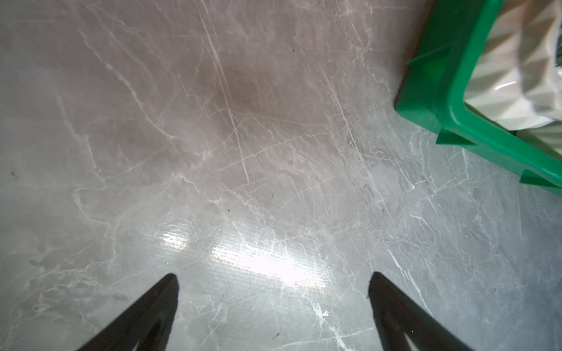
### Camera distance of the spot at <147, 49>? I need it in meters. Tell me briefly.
Relative to the camera, the spot at <147, 49> sits at a depth of 0.140 meters.

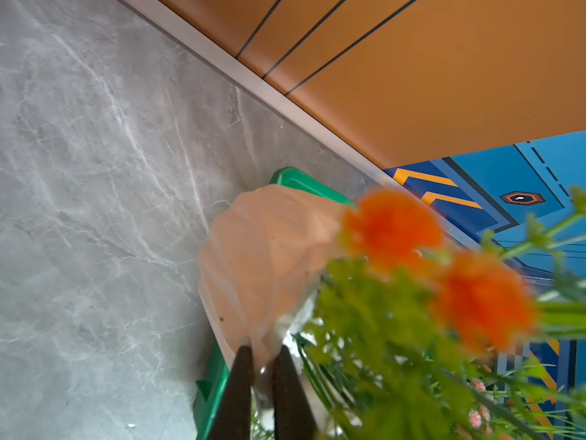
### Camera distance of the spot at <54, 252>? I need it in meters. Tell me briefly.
Relative to the camera, the spot at <54, 252> sits at a depth of 0.189 meters.

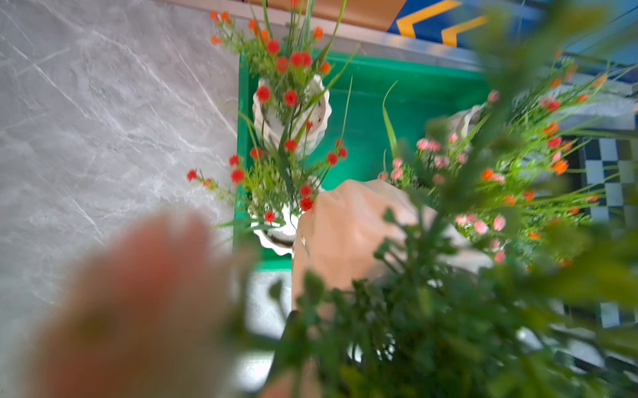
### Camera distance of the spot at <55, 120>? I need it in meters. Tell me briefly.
Relative to the camera, the spot at <55, 120> sits at a depth of 0.272 meters.

